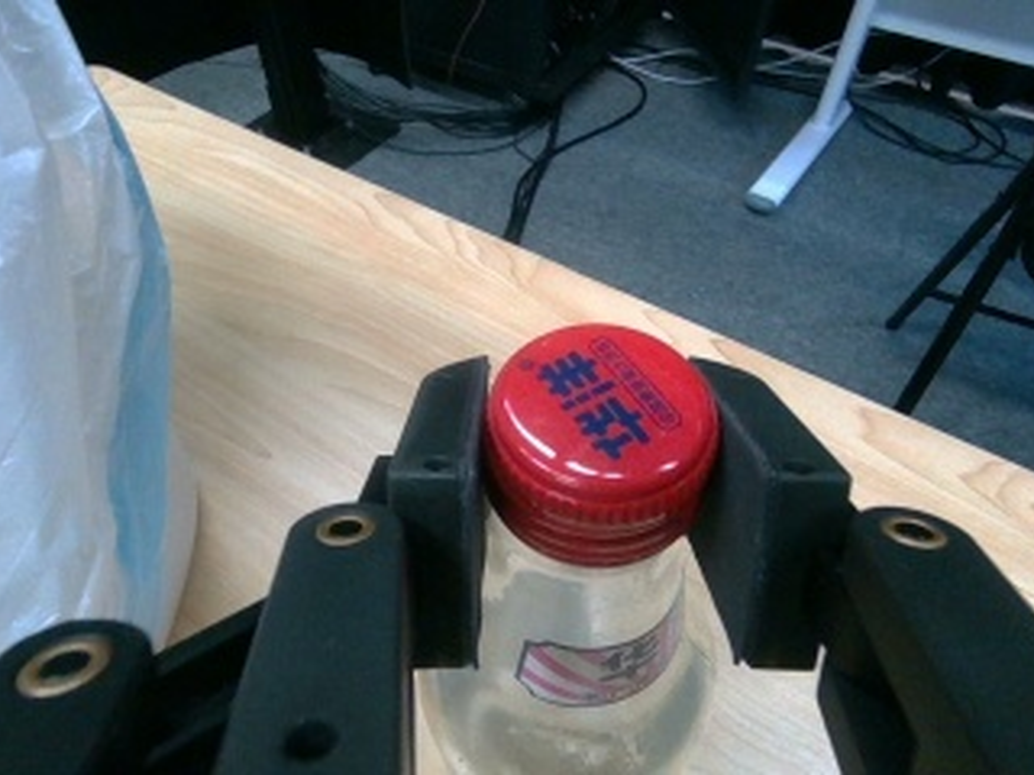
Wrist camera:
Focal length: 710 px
[request] Tell me the width of the red cap at (599, 440) in the real world. (in centimeters)
[reply] 2.8 centimeters
[request] What depth does the camera see the red cap at (599, 440) at (centimeters)?
[reply] 8.3 centimeters
